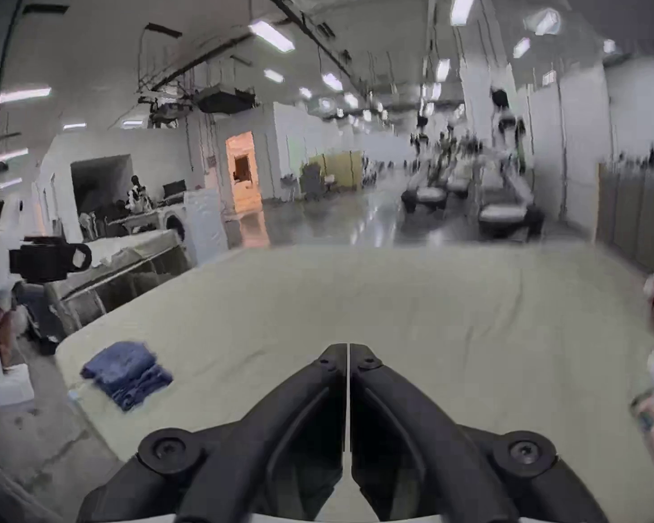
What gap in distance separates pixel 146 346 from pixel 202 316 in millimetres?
208

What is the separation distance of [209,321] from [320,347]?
37.8cm

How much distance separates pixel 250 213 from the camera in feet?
21.19

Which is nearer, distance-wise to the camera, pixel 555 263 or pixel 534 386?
pixel 534 386

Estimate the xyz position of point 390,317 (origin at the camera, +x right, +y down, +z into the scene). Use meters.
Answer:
(0.161, 0.146, 0.627)

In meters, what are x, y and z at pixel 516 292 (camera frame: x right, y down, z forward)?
(0.541, 0.102, 0.593)

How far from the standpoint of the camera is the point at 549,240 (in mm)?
1931

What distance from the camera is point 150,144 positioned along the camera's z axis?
572.9 cm

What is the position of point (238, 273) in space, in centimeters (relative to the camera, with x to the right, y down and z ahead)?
(-39.0, 5.7, 108.2)

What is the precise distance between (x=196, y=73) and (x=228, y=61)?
124.0 cm

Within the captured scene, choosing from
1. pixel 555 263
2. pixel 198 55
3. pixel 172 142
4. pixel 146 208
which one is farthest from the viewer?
pixel 172 142

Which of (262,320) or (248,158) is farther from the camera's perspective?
(248,158)

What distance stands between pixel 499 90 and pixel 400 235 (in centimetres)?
200.4

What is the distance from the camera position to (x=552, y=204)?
250.6cm

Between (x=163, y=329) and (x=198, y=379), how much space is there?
0.31 meters

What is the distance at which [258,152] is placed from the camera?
7.07 meters

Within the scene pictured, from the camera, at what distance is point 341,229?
367.2cm

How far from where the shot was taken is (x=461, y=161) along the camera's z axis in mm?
4149

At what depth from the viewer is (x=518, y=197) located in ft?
6.63

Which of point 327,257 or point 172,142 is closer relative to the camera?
point 327,257

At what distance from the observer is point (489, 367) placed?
396 millimetres

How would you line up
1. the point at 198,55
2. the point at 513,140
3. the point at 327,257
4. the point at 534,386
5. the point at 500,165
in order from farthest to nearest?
the point at 198,55 → the point at 500,165 → the point at 513,140 → the point at 327,257 → the point at 534,386

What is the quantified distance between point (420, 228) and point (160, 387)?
124.00 inches
